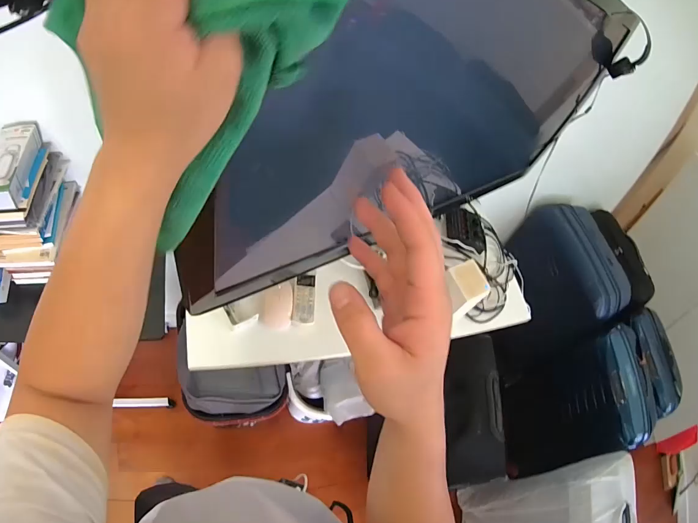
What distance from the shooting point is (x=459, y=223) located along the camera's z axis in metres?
1.00

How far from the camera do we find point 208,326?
68.9 cm

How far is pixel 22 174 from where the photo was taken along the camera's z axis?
52.8 centimetres

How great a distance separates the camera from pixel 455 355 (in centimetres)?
100.1

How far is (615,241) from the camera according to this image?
1474mm

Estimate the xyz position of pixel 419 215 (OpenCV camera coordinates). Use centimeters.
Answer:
(4.4, -2.7, 22.8)

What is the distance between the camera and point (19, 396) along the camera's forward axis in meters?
0.20

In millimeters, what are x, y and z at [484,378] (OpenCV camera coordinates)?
(400, 325, 993)

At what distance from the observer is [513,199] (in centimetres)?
117.3

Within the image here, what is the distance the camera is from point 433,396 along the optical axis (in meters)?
0.24

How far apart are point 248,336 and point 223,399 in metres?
0.37

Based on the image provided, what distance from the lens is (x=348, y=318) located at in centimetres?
21.9

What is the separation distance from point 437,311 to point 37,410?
293mm

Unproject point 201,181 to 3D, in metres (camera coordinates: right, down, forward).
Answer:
(-0.095, -0.053, 0.230)

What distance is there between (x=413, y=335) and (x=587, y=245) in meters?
1.30
